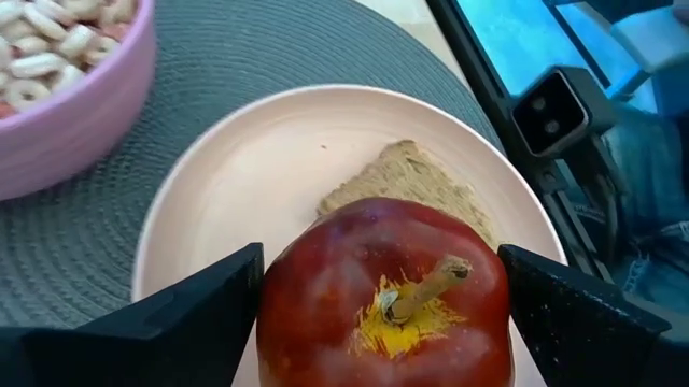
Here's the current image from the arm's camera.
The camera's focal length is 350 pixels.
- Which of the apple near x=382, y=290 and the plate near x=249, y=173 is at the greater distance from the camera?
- The plate.
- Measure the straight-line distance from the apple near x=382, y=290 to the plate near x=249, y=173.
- 4.6 inches.
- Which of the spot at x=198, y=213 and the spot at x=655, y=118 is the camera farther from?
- The spot at x=655, y=118.
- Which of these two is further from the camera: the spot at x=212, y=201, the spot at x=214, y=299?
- The spot at x=212, y=201.
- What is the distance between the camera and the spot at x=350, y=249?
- 3.4 inches.
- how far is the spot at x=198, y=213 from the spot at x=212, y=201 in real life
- 0.4 inches.
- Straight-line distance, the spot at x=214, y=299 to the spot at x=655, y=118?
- 30.0 inches.
